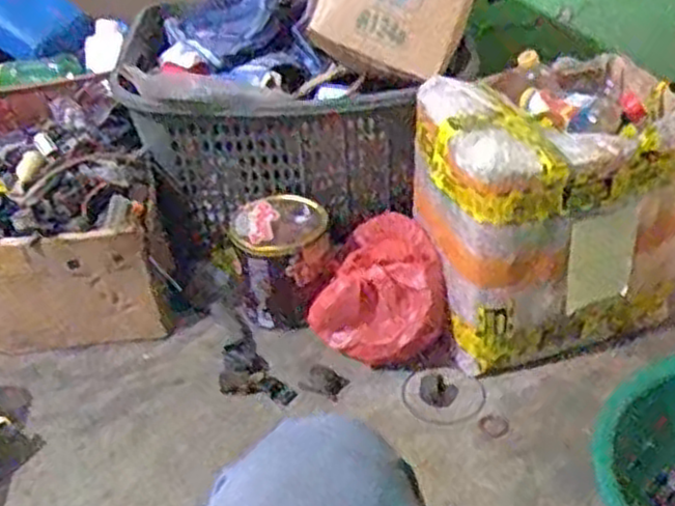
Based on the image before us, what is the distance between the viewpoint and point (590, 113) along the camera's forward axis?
1.007m

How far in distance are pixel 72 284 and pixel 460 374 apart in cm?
55.5

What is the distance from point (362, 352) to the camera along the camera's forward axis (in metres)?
1.122

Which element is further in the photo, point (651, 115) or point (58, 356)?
point (58, 356)

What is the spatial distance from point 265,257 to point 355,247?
5.13 inches

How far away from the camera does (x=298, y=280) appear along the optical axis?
117.9cm

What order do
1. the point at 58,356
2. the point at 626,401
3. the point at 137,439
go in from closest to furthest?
the point at 626,401 → the point at 137,439 → the point at 58,356

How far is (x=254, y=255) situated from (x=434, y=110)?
0.335 m

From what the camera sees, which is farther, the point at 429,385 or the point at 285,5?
the point at 285,5

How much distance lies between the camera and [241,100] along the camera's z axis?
44.47 inches

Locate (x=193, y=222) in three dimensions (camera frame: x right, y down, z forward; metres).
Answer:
(-0.216, -0.046, 1.229)

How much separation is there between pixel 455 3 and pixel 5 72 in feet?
2.201

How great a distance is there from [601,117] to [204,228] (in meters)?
0.593

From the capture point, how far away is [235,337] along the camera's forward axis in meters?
1.177

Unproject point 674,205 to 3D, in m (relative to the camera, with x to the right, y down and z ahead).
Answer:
(0.437, -0.061, 1.046)

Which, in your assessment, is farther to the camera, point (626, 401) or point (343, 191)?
point (343, 191)

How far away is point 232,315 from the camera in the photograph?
3.937 ft

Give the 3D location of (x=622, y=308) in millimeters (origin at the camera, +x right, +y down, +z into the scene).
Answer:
(394, 77, 1112)

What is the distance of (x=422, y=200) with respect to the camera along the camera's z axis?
1129 mm

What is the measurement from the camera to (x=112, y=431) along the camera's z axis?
1102 millimetres

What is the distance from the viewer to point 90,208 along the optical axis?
108.2 cm

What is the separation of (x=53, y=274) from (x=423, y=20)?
0.612 metres

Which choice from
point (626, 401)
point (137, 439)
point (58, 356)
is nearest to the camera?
point (626, 401)
